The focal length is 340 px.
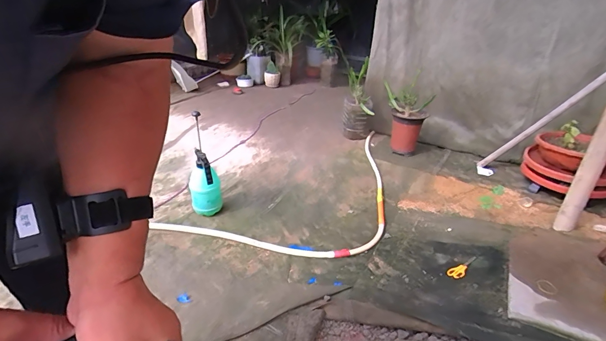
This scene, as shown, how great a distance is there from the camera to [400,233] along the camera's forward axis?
1286 mm

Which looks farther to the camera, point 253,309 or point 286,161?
point 286,161

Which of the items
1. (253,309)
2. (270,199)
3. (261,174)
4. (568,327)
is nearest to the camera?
(568,327)

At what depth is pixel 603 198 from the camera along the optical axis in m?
1.170

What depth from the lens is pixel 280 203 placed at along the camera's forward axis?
151.8cm

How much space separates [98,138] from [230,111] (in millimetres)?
2280

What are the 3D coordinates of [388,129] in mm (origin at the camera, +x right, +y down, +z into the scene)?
(481, -228, 1890)

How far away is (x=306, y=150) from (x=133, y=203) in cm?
161.5

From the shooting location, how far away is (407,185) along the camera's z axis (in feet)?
4.904

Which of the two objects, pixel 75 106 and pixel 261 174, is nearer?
pixel 75 106

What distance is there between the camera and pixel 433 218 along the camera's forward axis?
4.204ft

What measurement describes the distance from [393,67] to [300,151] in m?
0.741

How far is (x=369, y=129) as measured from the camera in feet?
6.642

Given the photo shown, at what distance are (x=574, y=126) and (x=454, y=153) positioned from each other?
1.978 feet

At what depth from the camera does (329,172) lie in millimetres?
1663

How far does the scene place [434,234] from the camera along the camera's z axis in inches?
49.20

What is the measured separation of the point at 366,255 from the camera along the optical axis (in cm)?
118.9

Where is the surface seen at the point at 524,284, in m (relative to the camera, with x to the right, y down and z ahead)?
(0.586, 0.303, 0.890)

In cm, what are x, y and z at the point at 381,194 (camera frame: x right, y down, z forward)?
(34.6, 10.4, 147.8)

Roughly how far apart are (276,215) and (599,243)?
3.609 feet

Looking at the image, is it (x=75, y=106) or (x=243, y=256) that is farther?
(x=243, y=256)

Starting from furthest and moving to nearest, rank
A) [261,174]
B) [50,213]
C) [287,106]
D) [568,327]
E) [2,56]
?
1. [287,106]
2. [261,174]
3. [568,327]
4. [50,213]
5. [2,56]

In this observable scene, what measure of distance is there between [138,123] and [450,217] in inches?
47.06
